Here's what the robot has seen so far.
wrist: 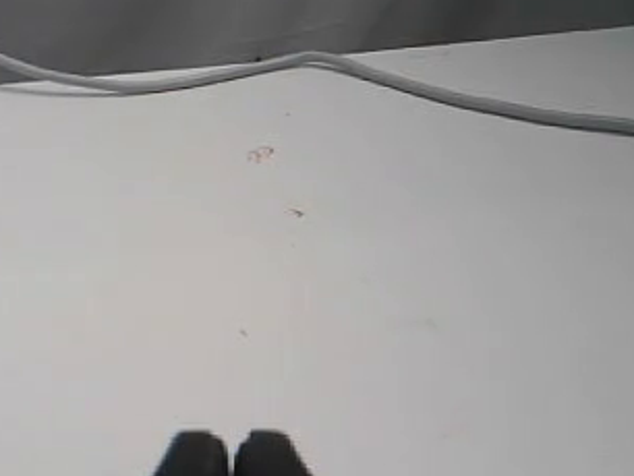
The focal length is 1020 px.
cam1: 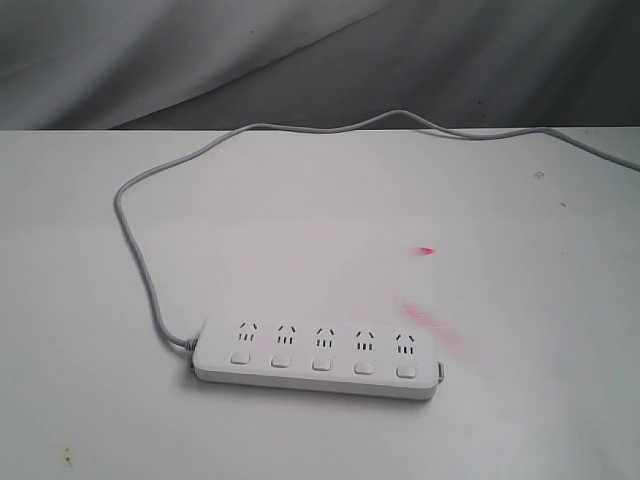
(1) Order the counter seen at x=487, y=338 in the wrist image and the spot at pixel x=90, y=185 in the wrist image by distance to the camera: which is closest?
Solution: the counter seen at x=487, y=338 in the wrist image
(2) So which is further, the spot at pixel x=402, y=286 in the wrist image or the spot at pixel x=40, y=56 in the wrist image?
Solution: the spot at pixel x=40, y=56 in the wrist image
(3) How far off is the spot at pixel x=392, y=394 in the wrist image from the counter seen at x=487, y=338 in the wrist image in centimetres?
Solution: 5.4 centimetres
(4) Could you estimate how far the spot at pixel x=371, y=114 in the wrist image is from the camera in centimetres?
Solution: 60.8 centimetres
